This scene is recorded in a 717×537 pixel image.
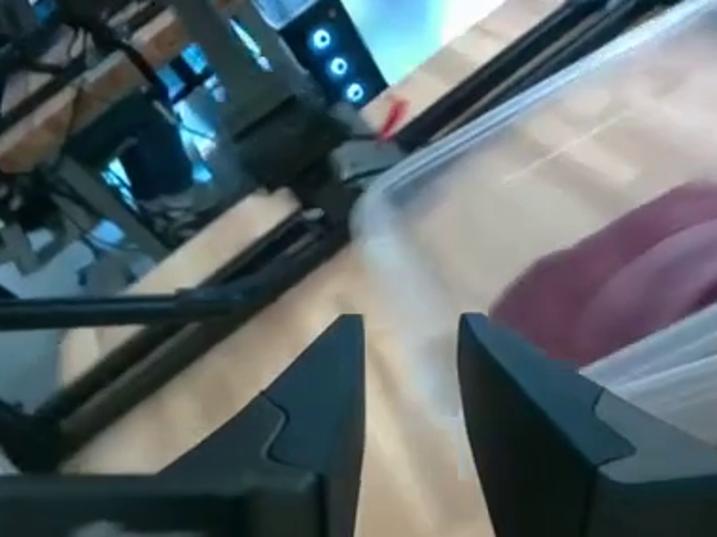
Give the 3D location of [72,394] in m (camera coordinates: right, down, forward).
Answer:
(-0.290, 0.128, 0.629)

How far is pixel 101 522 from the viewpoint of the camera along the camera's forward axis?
0.111 feet

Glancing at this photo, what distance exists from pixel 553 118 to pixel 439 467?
13.02 inches

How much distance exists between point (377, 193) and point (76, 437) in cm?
42.2

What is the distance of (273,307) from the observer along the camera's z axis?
59.0 centimetres

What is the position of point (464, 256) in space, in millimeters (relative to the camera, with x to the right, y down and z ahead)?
(88, -10, 507)

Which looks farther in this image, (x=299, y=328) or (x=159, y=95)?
(x=159, y=95)

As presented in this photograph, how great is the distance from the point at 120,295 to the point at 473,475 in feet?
1.103

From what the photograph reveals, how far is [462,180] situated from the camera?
562 millimetres

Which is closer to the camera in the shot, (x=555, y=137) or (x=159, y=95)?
(x=555, y=137)

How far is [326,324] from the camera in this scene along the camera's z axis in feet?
1.775

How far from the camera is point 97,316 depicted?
1.723ft

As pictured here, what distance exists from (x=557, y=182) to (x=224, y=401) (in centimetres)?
34.3

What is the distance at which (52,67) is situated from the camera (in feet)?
5.183

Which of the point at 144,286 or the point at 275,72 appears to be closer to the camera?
the point at 275,72

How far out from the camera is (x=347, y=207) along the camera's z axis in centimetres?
55.8

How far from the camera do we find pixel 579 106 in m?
0.544

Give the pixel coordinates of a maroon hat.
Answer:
(689,265)
